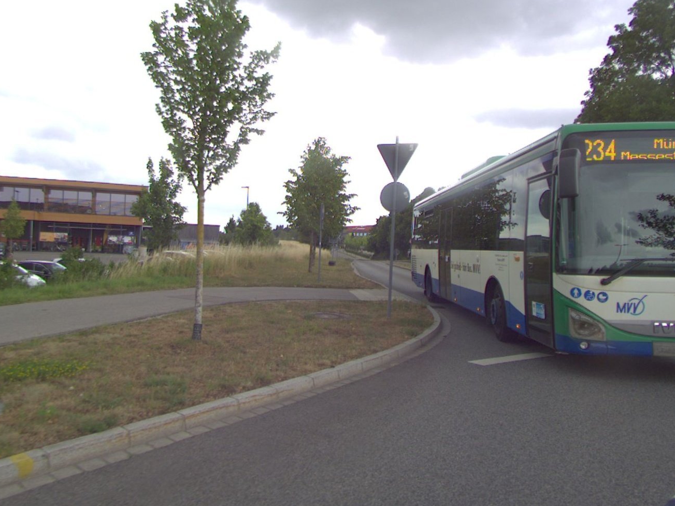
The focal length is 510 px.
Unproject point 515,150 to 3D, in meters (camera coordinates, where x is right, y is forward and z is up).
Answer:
(2.70, 8.30, 1.53)

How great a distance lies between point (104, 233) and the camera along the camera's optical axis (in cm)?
5759

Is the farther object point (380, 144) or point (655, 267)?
point (380, 144)

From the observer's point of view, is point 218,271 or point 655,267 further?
point 218,271

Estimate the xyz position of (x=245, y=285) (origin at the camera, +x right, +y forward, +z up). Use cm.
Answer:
(-300, 1650, -101)

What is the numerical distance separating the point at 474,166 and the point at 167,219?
58.4 ft

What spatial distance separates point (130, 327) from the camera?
7.66 metres

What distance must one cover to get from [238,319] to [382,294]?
7245 mm

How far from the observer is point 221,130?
658 centimetres

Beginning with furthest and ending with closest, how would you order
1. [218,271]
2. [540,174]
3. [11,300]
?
[218,271] → [11,300] → [540,174]

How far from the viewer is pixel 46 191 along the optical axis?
2291 inches

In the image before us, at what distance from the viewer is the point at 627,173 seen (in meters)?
6.63

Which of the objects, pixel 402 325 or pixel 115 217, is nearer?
pixel 402 325

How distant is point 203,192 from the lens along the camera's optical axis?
22.2ft

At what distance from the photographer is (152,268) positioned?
1681 cm

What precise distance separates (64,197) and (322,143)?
58.6m

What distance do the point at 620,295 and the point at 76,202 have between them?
210ft

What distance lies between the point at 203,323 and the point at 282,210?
15494mm

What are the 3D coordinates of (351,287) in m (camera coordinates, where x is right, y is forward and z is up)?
(0.43, 17.89, -1.13)

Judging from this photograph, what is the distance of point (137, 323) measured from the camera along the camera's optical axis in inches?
320

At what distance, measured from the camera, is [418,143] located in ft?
34.0

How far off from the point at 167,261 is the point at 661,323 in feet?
49.1

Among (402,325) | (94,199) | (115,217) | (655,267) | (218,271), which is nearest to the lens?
(655,267)
